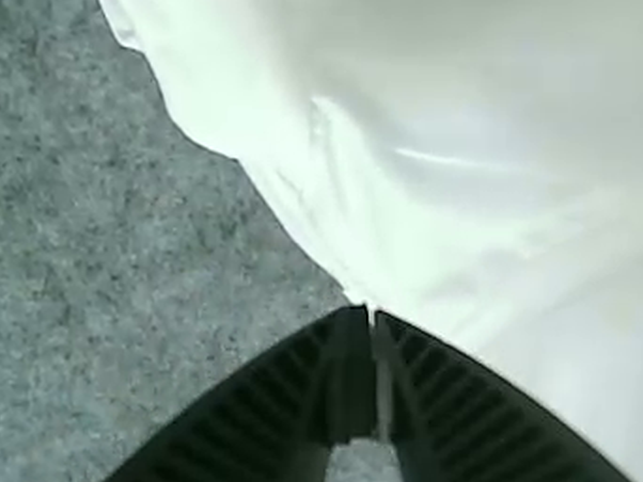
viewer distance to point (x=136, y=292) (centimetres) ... 19.6
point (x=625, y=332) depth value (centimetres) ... 18.2
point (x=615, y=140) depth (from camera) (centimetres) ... 16.4
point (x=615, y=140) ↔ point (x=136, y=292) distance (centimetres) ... 10.9
